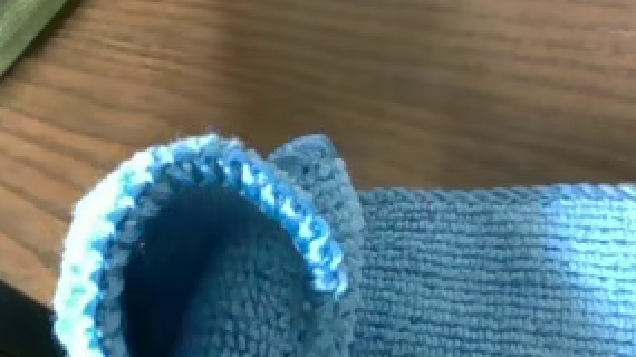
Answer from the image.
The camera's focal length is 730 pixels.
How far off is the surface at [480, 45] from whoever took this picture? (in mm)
204 mm
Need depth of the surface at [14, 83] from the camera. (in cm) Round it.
27 cm
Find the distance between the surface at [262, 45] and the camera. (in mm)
233 mm
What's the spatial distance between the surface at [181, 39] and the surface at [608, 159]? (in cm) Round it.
14 cm
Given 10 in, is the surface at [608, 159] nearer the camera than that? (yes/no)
Yes
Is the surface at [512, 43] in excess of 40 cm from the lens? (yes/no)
No
